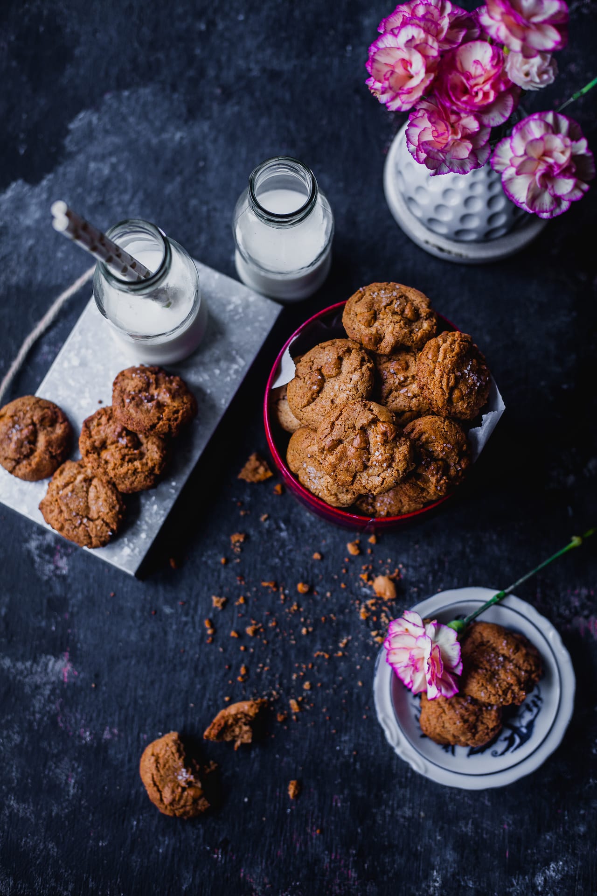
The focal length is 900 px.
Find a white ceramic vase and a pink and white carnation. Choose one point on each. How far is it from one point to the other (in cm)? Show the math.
White ceramic vase: at (455, 211), depth: about 65.6 cm
Pink and white carnation: at (423, 655), depth: about 61.4 cm
Offset across the image: about 31.6 cm
Depth offset = 65.6 - 61.4 = 4.2 cm
Total distance = sqrt(offset across the image^2 + depth offset^2) = sqrt(31.6^2 + 4.2^2) = 31.9 cm
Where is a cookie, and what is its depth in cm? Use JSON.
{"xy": [364, 448], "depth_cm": 54.9}
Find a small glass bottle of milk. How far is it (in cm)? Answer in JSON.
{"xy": [284, 231], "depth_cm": 63.4}
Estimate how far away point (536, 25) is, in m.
0.494
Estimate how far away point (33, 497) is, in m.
0.688
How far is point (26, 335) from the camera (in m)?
0.729
